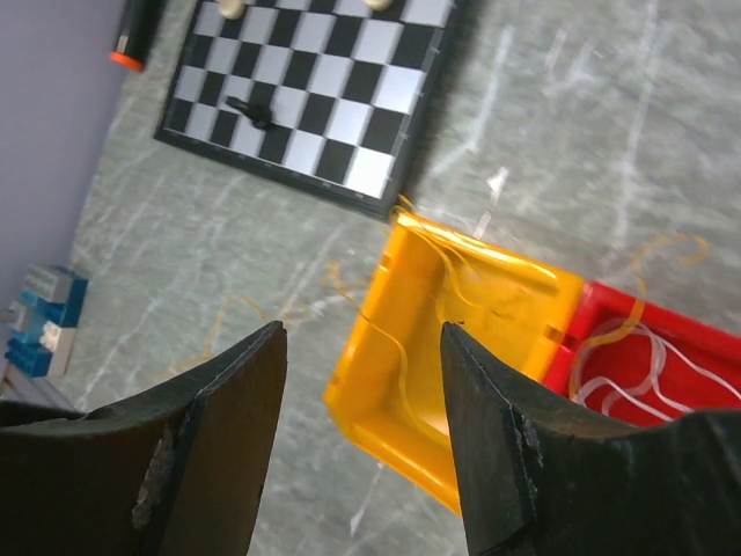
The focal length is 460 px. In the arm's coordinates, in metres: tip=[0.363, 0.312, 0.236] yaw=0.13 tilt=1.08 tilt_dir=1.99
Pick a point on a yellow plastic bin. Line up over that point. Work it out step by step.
Yellow plastic bin: pixel (515, 304)
Going straight down, the gripper lands at: (509, 336)
Error right in the image ≈ 0.006 m
Error up in the image ≈ 0.023 m
Image right, in the arm's axes = (cos(yaw), sin(yaw)) = (cos(0.13), sin(0.13)) = (0.992, 0.130)
Image up, in the arm's axes = (-sin(yaw), cos(yaw)) = (-0.130, 0.992)
Move = error right × image right + error up × image up = 0.006 × (0.992, 0.130) + 0.023 × (-0.130, 0.992) = (0.003, 0.024) m
Target = tip + move = (0.363, 0.312) + (0.003, 0.024) = (0.366, 0.336) m
Distance to move = √(0.003² + 0.024²) = 0.024 m
Lined up before moving (within 0.02 m)? 0.024 ≥ 0.02, so no
